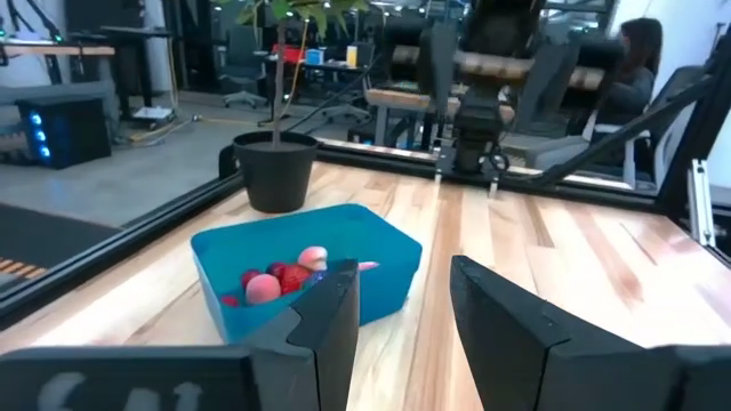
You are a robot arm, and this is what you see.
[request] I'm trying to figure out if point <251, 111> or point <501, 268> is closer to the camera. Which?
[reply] Point <501, 268> is closer.
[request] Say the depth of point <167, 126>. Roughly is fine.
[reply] The depth is 4.1 m.
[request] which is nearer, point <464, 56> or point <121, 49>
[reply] The closer one is point <464, 56>.
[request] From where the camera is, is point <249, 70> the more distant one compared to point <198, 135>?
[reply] Yes
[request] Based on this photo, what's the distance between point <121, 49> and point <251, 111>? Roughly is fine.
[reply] ~1.8 m
